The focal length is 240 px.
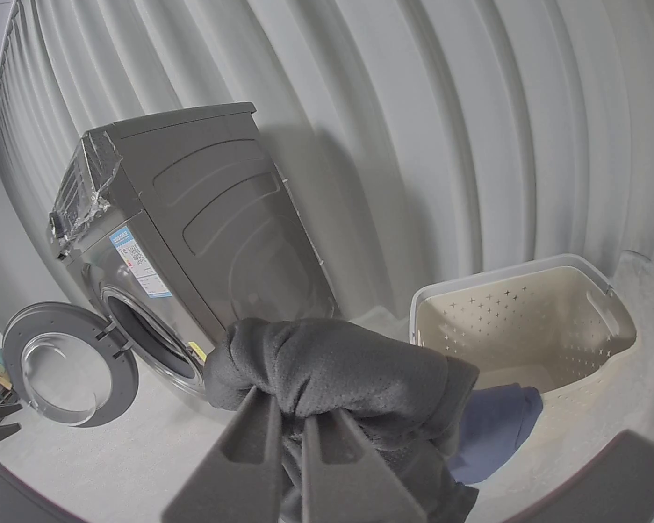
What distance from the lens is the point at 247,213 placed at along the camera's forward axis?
1.397ft

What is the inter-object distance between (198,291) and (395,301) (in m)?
0.697

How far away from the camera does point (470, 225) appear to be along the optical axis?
0.660 m

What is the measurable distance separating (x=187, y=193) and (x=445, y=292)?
511mm

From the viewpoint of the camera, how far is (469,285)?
0.473 meters

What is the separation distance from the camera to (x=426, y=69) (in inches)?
17.38

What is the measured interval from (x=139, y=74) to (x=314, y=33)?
666 mm

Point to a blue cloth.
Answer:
(496, 429)

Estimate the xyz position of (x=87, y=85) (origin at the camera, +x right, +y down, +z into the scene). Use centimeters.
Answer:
(-105.2, -79.5, 58.5)

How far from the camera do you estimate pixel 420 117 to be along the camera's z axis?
53.7cm

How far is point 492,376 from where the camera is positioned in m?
0.584

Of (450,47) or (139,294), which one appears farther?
(450,47)

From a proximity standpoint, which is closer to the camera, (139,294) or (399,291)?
(139,294)

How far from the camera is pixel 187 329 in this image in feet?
1.048

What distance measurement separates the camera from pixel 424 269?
845 millimetres

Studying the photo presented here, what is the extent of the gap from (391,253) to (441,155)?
1.037 feet

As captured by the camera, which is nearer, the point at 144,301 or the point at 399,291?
the point at 144,301

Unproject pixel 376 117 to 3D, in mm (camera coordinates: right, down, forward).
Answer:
(145, -387, 599)
